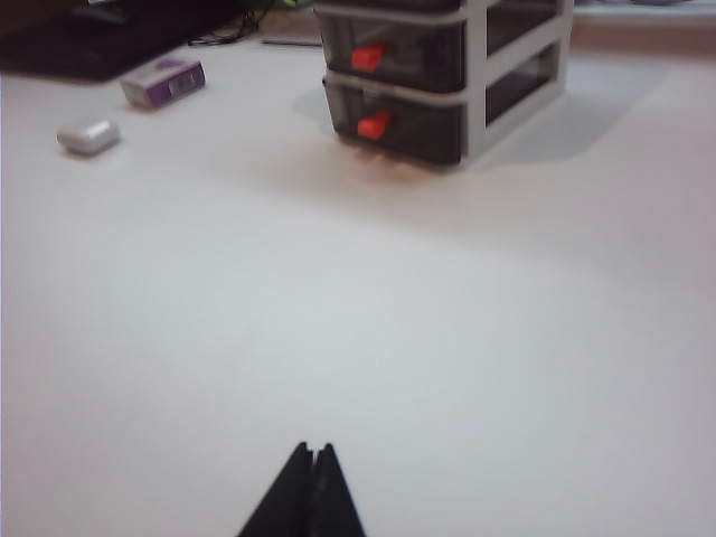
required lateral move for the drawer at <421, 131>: right
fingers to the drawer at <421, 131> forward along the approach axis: 29.9 centimeters
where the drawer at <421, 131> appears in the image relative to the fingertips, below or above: above
